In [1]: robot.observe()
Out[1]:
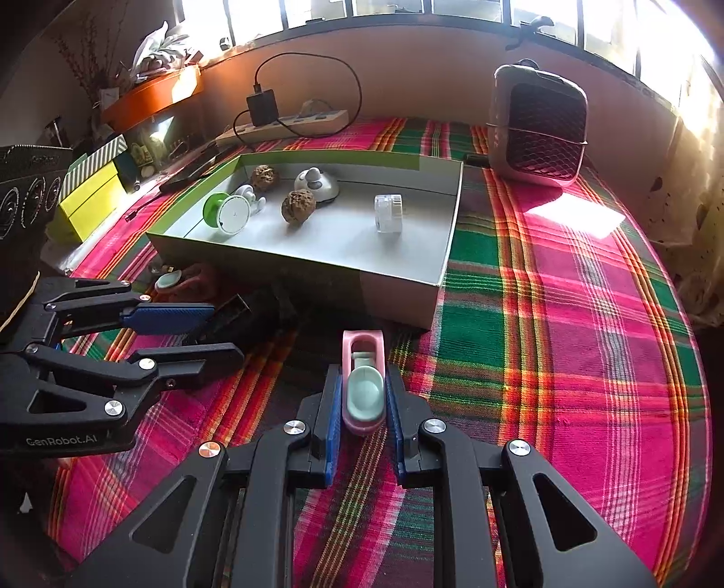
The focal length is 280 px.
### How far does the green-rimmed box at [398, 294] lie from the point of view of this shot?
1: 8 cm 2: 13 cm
2

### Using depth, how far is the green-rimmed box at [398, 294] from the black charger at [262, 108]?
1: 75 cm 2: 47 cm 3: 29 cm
2

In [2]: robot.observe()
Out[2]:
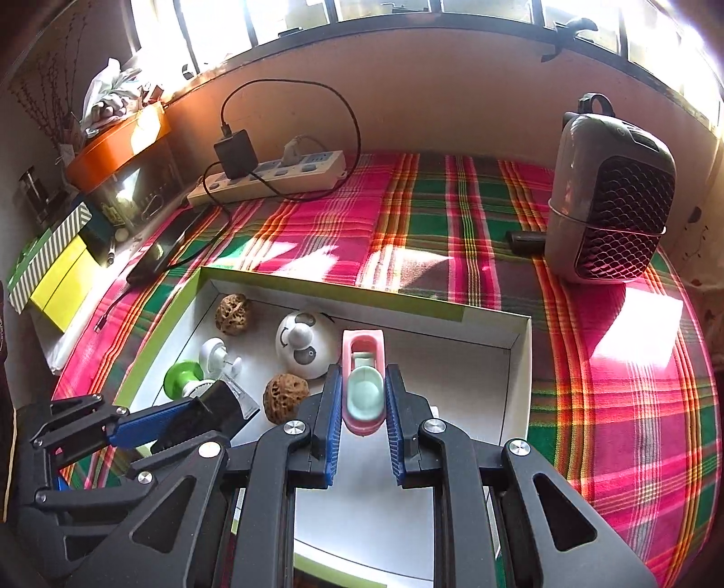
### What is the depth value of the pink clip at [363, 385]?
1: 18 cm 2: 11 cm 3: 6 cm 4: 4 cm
2

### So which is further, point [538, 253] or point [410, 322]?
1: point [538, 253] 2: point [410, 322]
1

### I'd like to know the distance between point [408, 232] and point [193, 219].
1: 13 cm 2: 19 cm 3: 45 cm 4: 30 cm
4

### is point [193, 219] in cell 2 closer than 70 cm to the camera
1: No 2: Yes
2

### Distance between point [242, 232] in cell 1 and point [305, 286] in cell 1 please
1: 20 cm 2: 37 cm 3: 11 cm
3

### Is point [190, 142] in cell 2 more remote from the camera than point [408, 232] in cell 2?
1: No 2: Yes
2

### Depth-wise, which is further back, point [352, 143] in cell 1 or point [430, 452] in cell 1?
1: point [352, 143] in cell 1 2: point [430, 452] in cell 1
1

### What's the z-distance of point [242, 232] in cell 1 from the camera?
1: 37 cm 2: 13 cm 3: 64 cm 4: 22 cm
4

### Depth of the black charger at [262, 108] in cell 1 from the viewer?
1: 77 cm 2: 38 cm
2

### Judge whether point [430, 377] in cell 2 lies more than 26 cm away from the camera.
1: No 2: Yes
1

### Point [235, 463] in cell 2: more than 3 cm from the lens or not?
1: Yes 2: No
1

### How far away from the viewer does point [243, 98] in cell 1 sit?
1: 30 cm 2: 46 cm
2

